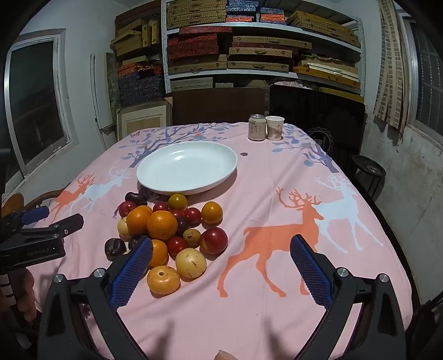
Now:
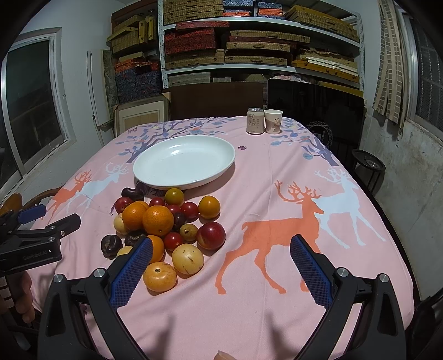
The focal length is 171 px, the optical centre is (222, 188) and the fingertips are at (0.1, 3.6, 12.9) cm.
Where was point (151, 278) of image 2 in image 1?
[155, 281]
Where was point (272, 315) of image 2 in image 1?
[272, 318]
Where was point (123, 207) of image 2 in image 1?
[127, 211]
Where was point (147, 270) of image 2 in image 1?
[151, 272]
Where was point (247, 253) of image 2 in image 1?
[248, 258]
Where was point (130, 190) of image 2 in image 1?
[133, 195]
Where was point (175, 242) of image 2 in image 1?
[179, 246]
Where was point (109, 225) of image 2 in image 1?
[113, 228]
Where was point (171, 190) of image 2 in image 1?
[174, 195]
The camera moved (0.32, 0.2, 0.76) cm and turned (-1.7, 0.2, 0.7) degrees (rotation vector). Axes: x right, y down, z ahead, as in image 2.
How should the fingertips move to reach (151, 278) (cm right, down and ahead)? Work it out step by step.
In image 1: (155, 281)
Lens distortion: too large to triangulate
Depth ≈ 17.5 cm
Right of the camera ≈ -8.7 cm
Down from the camera ≈ 11.0 cm
From the fingertips = (right, down, depth) - fingertips = (-8.7, 11.0, 17.5) - (0.1, 3.6, 12.9) = (-8.8, 7.4, 4.6) cm
Between the fingers? no
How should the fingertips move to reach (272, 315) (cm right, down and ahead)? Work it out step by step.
In image 1: (272, 318)
Lens distortion: too large to triangulate
Depth ≈ 15.2 cm
Right of the camera ≈ 5.8 cm
Down from the camera ≈ 14.8 cm
From the fingertips = (right, down, depth) - fingertips = (5.8, 14.8, 15.2) - (0.1, 3.6, 12.9) = (5.7, 11.2, 2.3) cm
Between the fingers? no
